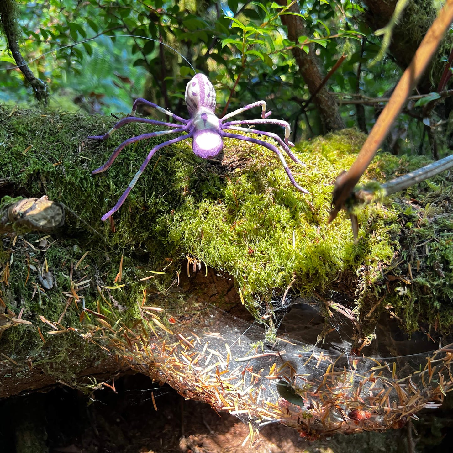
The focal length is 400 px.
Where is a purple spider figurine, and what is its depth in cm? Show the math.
Location: (200, 130)
Opposite edges: (88, 137), (289, 124)
Size in the image = sqrt((289 - 88)^2 + (137 - 124)^2) = 201 px
True size: about 16.0 cm
Depth = focal length * true size / size in the image = 400 * 16.0 / 201 = 31.8 cm
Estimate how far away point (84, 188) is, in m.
0.316
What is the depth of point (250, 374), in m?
0.314
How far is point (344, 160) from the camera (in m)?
0.348
